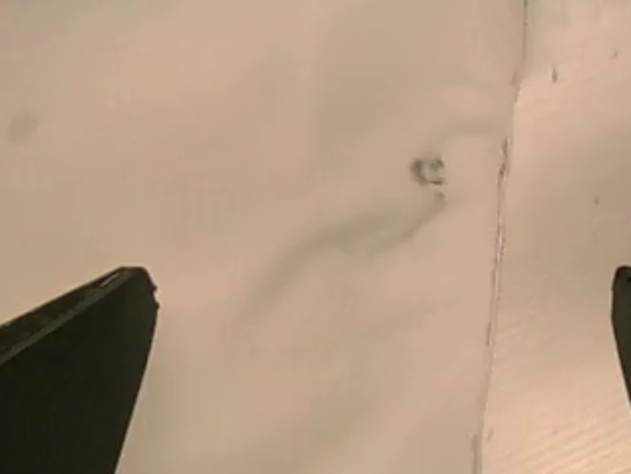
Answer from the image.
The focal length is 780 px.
At what distance from the camera does the pillow @ [166, 168] appear?
Answer:
371 mm
Q: distance between the pillow @ [166, 168] and pixel [436, 433]?
Answer:
176 mm
Give the depth of pixel [578, 108] relative to the camera.
Answer:
362 mm
If I'm looking through this camera, how far away is pixel [235, 224]?
Answer:
369 mm
Pixel [221, 371] is how far from the camera?
Answer:
366 mm
What's the camera's distance to pixel [436, 433]?
Answer:
361 mm
How far from pixel [92, 373] is pixel [578, 108]?
Answer:
295 mm
Check: pixel [92, 373] nearer than 200 mm to camera? Yes or no?
Answer:
yes
